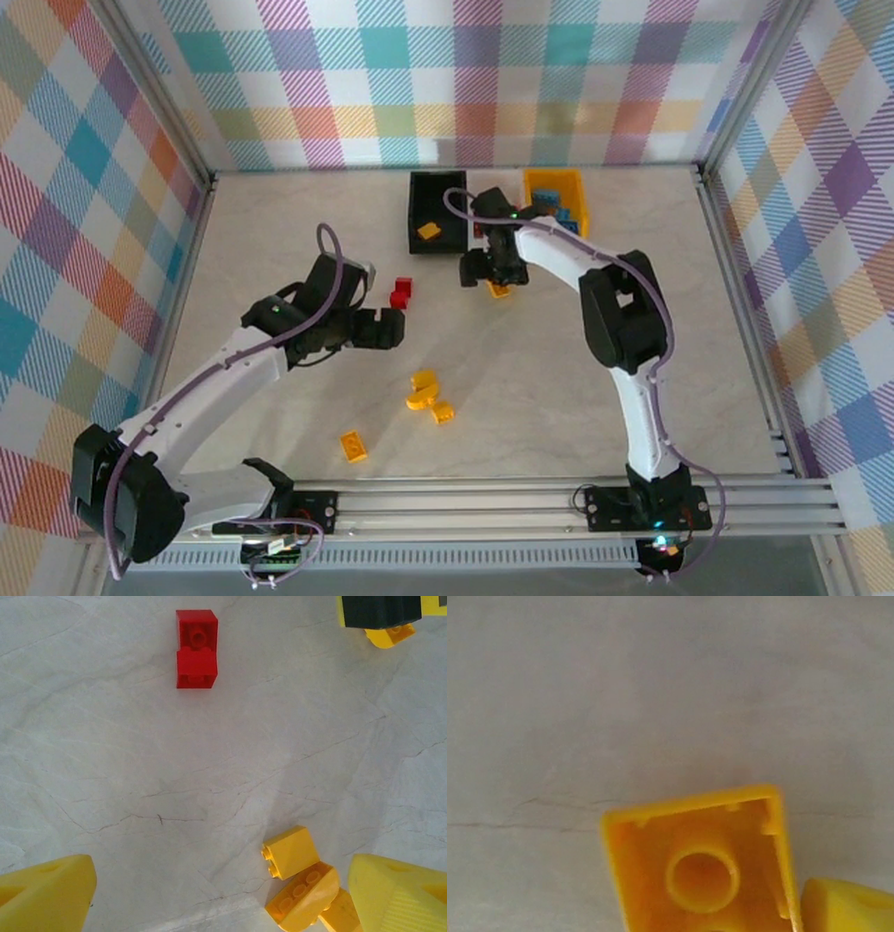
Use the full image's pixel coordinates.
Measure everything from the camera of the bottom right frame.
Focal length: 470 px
Compute the depth of the upturned yellow brick seen at (708,907) in camera coordinates. In cm, please.
about 9.3 cm
Compute the depth of pixel (496,821) in camera coordinates. In cm, please.
about 11.0 cm
Compute the depth of pixel (719,683) in camera coordinates. In cm, please.
about 10.0 cm
